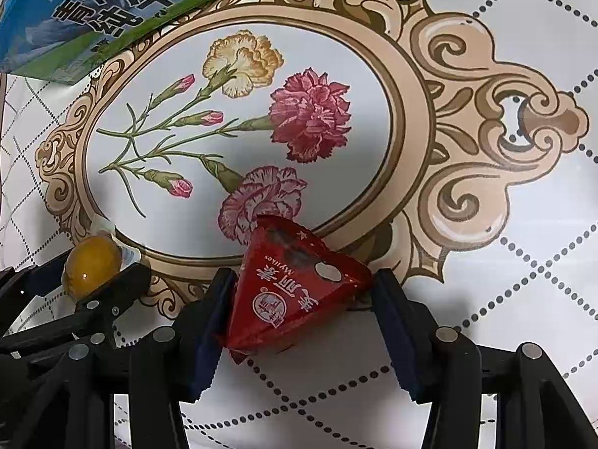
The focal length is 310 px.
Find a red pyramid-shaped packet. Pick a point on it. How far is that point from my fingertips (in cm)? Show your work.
Where the fingertips would meet: at (307, 280), depth: about 12.9 cm
Red pyramid-shaped packet: at (296, 291), depth: about 10.3 cm
Ahead = object depth - fingertip depth = 10.3 - 12.9 = -2.6 cm
Right of the fingertips: about -0.4 cm
Down from the fingertips: about -0.3 cm
Distance = sqrt(ahead^2 + right^2 + down^2) = sqrt((-2.6)^2 + (-0.4)^2 + (-0.3)^2) = 2.6 cm
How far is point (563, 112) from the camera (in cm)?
9.6
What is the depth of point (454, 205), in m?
0.12
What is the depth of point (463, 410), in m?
0.05
